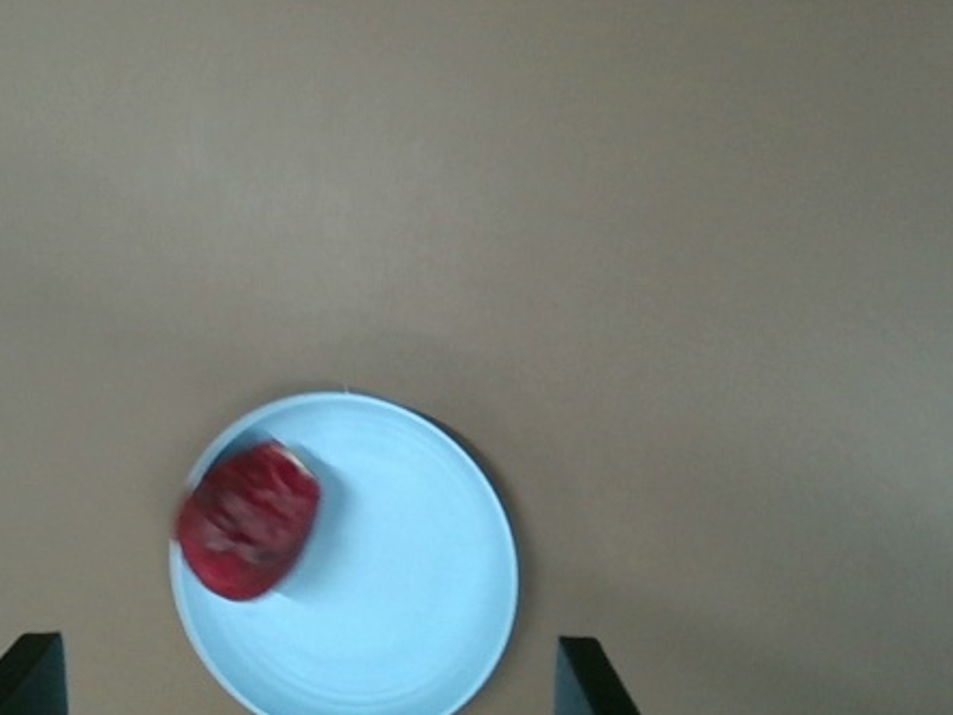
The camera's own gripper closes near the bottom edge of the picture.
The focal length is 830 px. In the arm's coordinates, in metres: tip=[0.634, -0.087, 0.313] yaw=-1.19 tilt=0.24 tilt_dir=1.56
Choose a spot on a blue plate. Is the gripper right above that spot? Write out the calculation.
Blue plate: at (386, 628)
Going straight down, the gripper lands at: (466, 482)
Error right in the picture ≈ -0.048 m
Error up in the picture ≈ -0.087 m
Picture right, in the arm's axes = (cos(yaw), sin(yaw)) = (cos(-1.19), sin(-1.19)) = (0.372, -0.928)
Picture up, in the arm's axes = (-sin(yaw), cos(yaw)) = (0.928, 0.372)
Move = error right × picture right + error up × picture up = -0.048 × (0.372, -0.928) + (-0.087) × (0.928, 0.372) = (-0.099, 0.012) m
New position = tip + move = (0.634, -0.087) + (-0.099, 0.012) = (0.535, -0.075) m
Length of the move = √((-0.099)² + 0.012²) = 0.100 m
Lined up (within 0.02 m)? 0.100 ≥ 0.02, so no
